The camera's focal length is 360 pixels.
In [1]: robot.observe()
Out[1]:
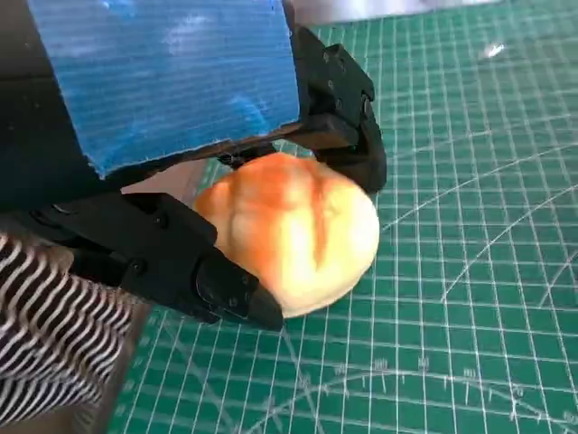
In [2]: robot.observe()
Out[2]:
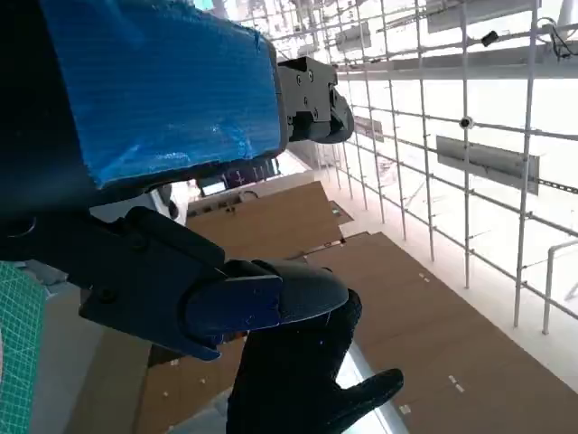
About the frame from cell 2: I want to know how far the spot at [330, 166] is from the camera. 5.319 m.
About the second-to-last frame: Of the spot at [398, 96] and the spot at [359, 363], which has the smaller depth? The spot at [359, 363].
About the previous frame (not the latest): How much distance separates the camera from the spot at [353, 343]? 0.145 m.
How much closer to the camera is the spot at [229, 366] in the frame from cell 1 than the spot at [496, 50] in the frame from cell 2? 2.273 m.
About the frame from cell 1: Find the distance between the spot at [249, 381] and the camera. 0.146 m.
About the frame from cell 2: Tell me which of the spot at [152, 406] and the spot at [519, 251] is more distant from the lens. The spot at [519, 251].
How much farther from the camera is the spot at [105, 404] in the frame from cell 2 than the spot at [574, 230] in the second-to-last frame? 1.811 m.
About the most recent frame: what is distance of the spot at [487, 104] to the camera 2.673 m.
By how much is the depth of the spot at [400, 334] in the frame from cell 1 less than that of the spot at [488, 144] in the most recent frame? 2.608 m.
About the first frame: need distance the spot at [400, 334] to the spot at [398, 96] 0.152 m.
